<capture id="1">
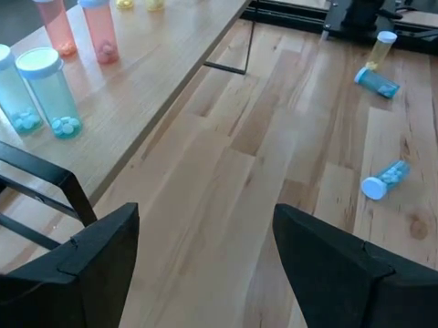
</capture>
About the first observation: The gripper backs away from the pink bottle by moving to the right.
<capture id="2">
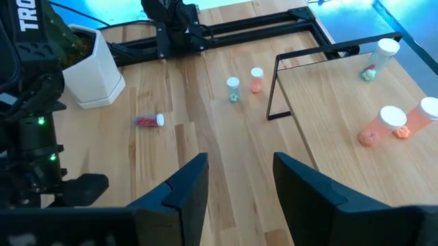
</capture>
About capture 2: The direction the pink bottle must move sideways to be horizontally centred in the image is left.
